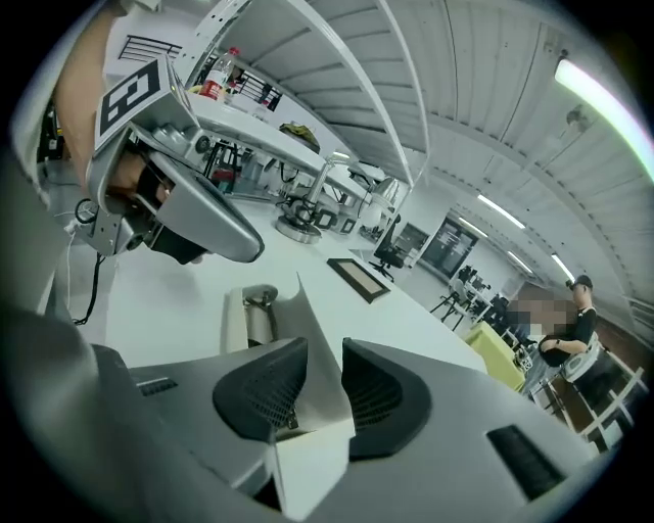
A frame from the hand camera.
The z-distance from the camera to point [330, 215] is 43 inches.
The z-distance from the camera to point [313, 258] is 15 inches.
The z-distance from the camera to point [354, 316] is 10 inches.
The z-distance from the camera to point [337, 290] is 12 inches.
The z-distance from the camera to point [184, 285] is 6 inches.
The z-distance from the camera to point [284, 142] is 16 inches.
